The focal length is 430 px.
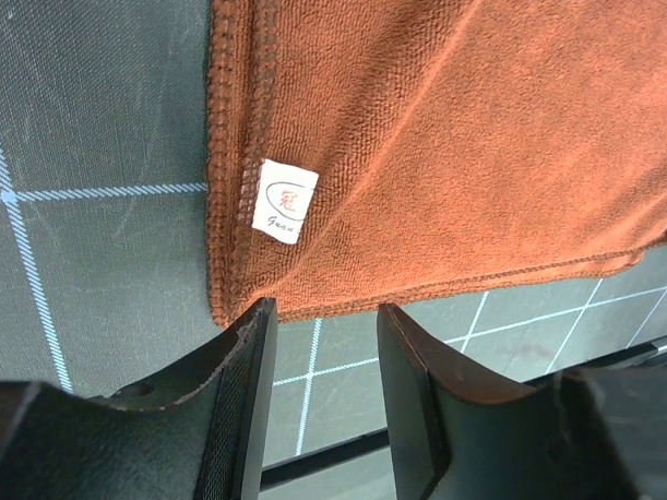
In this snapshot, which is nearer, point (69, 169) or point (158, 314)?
point (69, 169)

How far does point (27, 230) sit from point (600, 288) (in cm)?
33.4

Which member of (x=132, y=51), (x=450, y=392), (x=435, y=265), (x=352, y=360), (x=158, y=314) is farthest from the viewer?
(x=352, y=360)

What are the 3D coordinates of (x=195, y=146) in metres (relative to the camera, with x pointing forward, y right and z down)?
(0.135, -0.043, -0.032)

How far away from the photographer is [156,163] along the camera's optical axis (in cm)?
13.3

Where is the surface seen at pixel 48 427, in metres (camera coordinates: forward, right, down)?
(0.035, -0.023, 0.015)

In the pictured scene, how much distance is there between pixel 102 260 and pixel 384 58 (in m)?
0.113

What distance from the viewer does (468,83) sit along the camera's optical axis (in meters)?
0.154

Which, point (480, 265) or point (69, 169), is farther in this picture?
point (480, 265)

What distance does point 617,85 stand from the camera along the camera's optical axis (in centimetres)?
18.2

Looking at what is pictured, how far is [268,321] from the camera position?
126 millimetres

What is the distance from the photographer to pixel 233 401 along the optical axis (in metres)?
0.083

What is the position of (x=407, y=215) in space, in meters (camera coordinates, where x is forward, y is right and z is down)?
(0.178, 0.031, -0.014)

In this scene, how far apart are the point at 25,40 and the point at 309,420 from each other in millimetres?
211

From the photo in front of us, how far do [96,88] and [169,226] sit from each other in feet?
0.155

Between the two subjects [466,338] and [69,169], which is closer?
[69,169]

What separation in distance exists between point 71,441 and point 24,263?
121mm

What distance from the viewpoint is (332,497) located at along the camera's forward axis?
30.3 centimetres

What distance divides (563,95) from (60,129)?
18.1 centimetres

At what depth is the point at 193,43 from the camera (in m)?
0.120

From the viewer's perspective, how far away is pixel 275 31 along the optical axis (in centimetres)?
12.1

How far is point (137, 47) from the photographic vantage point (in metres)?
0.115

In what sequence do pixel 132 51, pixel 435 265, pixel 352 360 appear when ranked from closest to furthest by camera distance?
pixel 132 51 < pixel 435 265 < pixel 352 360
